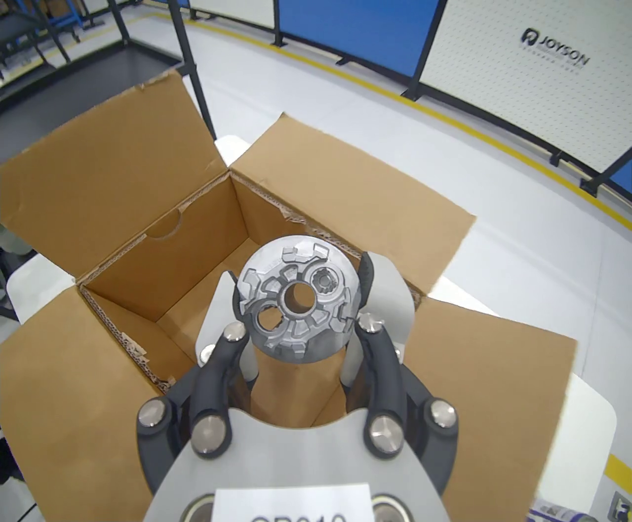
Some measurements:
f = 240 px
How far from the camera would you say the grey metal disc at (268, 291) is? (Unit: centimetres) 11.3
How much further away from here is the spot at pixel (212, 87) than the spot at pixel (436, 320)? (Unit: centimetres) 174.1
What's the z-distance of the spot at pixel (359, 24) from the camera? (Unit: centimetres) 182.5
